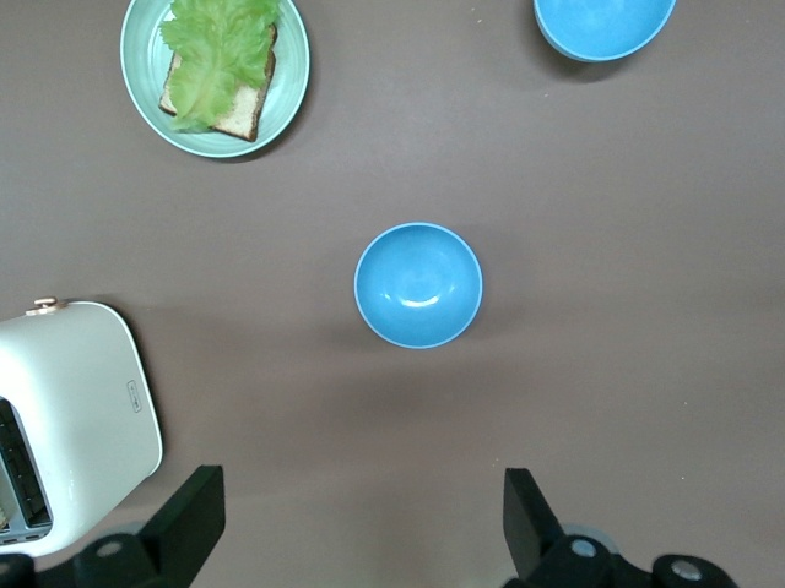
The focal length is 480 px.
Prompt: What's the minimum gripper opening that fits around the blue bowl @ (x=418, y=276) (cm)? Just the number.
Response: 13.5

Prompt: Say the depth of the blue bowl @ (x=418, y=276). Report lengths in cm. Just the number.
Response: 53.6

